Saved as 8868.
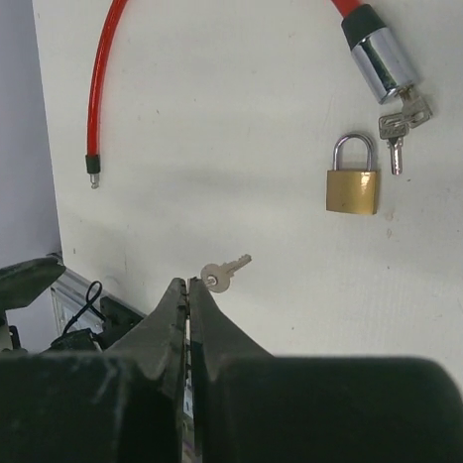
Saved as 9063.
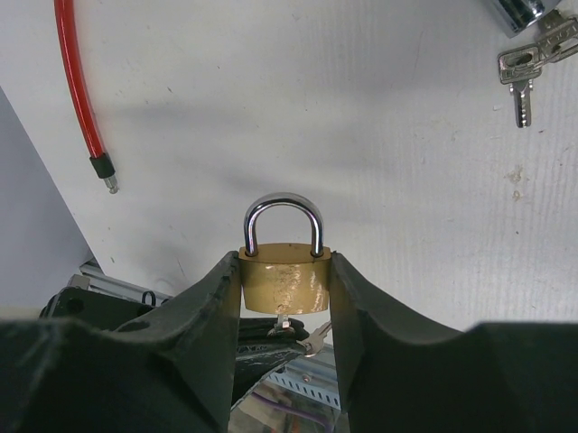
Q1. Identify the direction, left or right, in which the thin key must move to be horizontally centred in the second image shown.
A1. left

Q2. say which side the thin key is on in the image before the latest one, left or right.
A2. right

